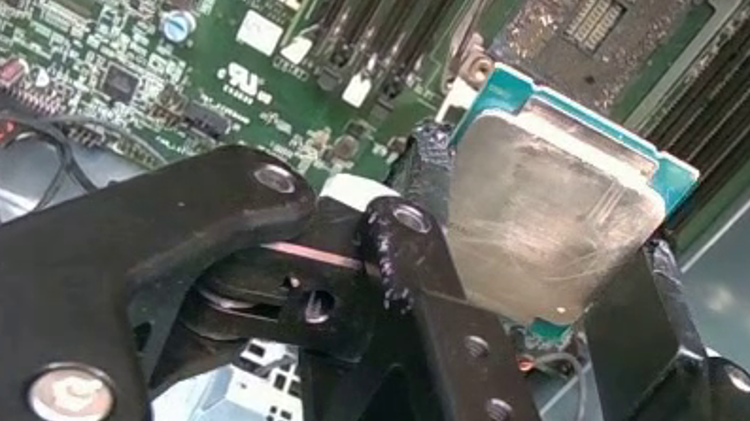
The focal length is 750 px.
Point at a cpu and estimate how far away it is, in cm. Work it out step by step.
Position in the image: (545, 210)
Edge pixels: (452, 159), (624, 257)
Size in the image = √((624 - 452)² + (257 - 159)²) = 198 px
Physical size ≈ 4.0 cm
Depth = focal length · physical size / size in the image = 750 · 4.0 / 198 = 15.2 cm
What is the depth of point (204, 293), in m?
0.097
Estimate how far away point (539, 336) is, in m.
0.166
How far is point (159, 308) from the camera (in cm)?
8.3
